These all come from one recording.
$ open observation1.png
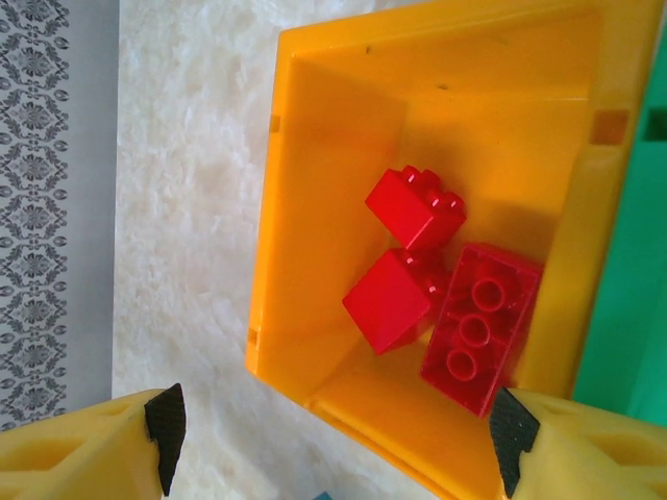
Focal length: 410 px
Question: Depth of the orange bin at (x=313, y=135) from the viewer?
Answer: 17 centimeters

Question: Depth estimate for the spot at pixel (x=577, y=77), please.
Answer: 13 centimeters

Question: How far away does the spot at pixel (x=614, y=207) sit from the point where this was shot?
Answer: 9 centimeters

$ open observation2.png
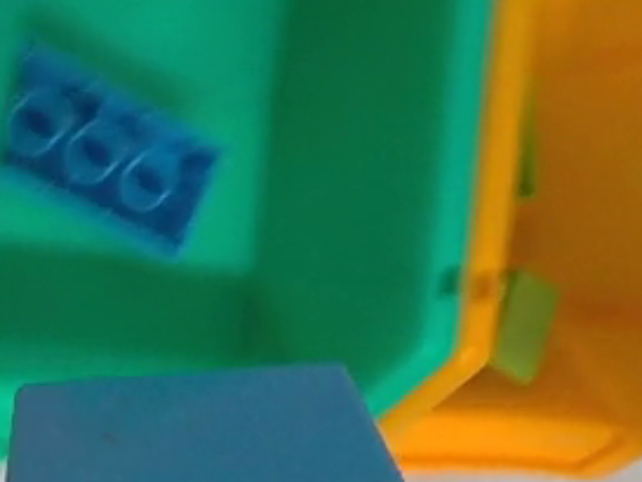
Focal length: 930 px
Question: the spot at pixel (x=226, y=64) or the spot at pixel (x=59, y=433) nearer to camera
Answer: the spot at pixel (x=59, y=433)

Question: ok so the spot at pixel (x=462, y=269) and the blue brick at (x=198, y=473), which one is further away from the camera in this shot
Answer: the spot at pixel (x=462, y=269)

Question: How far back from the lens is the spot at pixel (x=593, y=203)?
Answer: 33 centimeters

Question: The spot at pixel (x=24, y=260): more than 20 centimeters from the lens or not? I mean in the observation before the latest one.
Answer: yep

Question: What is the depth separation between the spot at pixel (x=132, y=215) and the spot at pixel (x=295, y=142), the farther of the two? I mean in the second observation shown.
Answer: 4 centimeters

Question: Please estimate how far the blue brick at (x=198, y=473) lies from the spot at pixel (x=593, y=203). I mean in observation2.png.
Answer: 28 centimeters

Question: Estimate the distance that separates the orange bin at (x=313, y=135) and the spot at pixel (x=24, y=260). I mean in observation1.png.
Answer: 49 centimeters

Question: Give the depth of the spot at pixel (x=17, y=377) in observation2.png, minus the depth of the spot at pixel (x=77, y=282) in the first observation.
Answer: -33 centimeters

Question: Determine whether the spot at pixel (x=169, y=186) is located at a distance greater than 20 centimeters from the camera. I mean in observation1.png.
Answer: yep

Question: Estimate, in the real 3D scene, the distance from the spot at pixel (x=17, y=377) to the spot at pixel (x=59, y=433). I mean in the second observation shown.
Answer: 13 centimeters

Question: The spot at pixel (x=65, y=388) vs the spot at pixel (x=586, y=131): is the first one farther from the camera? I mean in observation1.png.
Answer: yep

